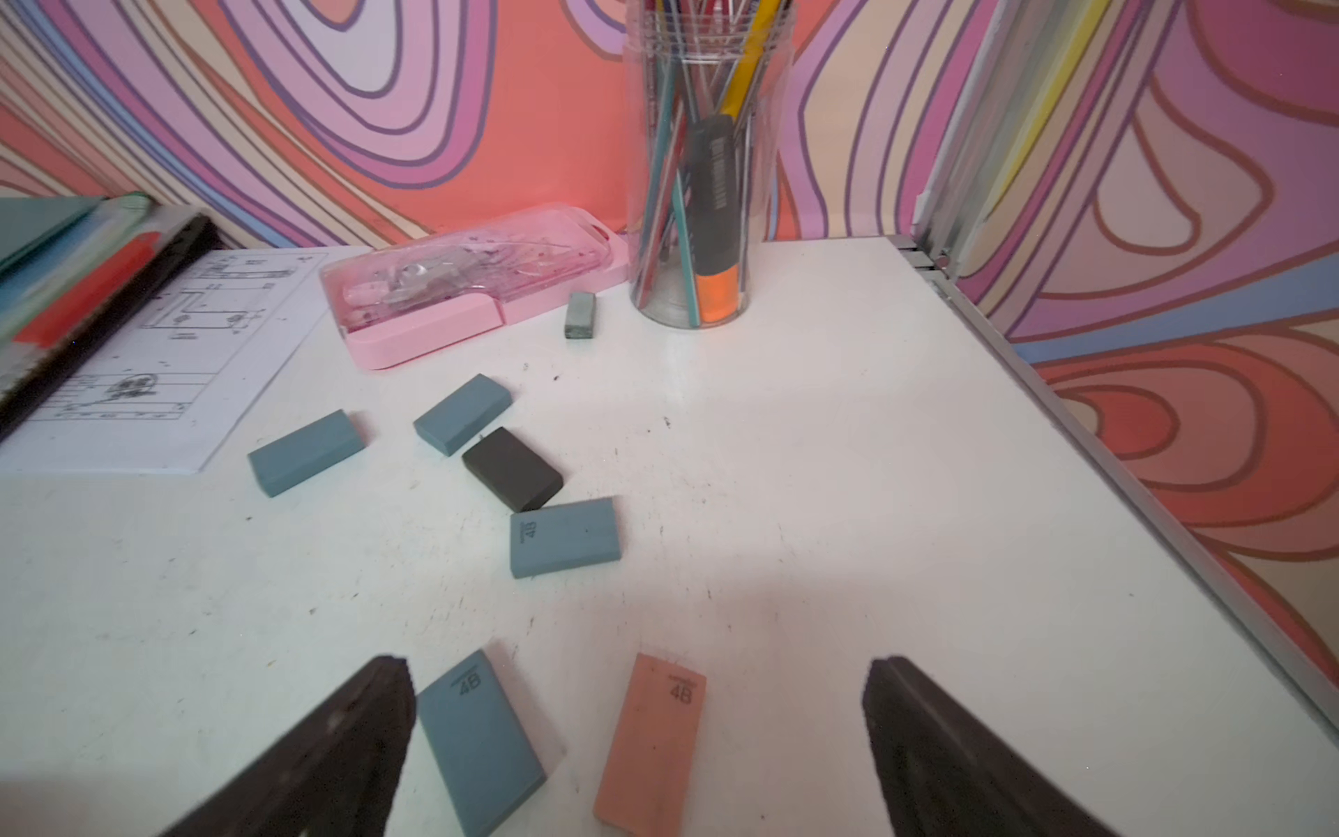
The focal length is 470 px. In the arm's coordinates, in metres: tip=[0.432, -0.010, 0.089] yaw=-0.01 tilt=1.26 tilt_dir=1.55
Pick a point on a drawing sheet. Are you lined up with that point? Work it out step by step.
Drawing sheet: pixel (144, 360)
Where the gripper would land if lowered vertically: (650, 775)
Error right in the image ≈ -0.308 m
Error up in the image ≈ 0.191 m
Image right, in the arm's axes = (cos(yaw), sin(yaw)) = (cos(-0.01), sin(-0.01)) = (1.000, -0.010)
Image up, in the arm's axes = (-sin(yaw), cos(yaw)) = (0.010, 1.000)
Move = error right × image right + error up × image up = -0.308 × (1.000, -0.010) + 0.191 × (0.010, 1.000) = (-0.306, 0.194) m
Goal = tip + move = (0.432, -0.010) + (-0.306, 0.194) = (0.126, 0.184) m
Distance to move = √((-0.306)² + 0.194²) = 0.362 m
Lined up (within 0.02 m)? 0.362 ≥ 0.02, so no
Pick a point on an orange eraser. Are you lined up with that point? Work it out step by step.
Orange eraser: pixel (653, 745)
Where the gripper would land if lowered vertically: (650, 775)
Error right in the image ≈ 0.001 m
Error up in the image ≈ 0.007 m
Image right, in the arm's axes = (cos(yaw), sin(yaw)) = (cos(-0.01), sin(-0.01)) = (1.000, -0.010)
Image up, in the arm's axes = (-sin(yaw), cos(yaw)) = (0.010, 1.000)
Move = error right × image right + error up × image up = 0.001 × (1.000, -0.010) + 0.007 × (0.010, 1.000) = (0.001, 0.007) m
Goal = tip + move = (0.432, -0.010) + (0.001, 0.007) = (0.433, -0.003) m
Distance to move = √(0.001² + 0.007²) = 0.007 m
Lined up (within 0.02 m)? 0.007 < 0.02, so yes
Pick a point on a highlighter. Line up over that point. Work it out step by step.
Highlighter: pixel (713, 195)
Where the gripper would land if lowered vertically: (650, 775)
Error right in the image ≈ 0.032 m
Error up in the image ≈ 0.241 m
Image right, in the arm's axes = (cos(yaw), sin(yaw)) = (cos(-0.01), sin(-0.01)) = (1.000, -0.010)
Image up, in the arm's axes = (-sin(yaw), cos(yaw)) = (0.010, 1.000)
Move = error right × image right + error up × image up = 0.032 × (1.000, -0.010) + 0.241 × (0.010, 1.000) = (0.034, 0.241) m
Goal = tip + move = (0.432, -0.010) + (0.034, 0.241) = (0.466, 0.231) m
Distance to move = √(0.034² + 0.241²) = 0.243 m
Lined up before moving (within 0.02 m)? 0.243 ≥ 0.02, so no
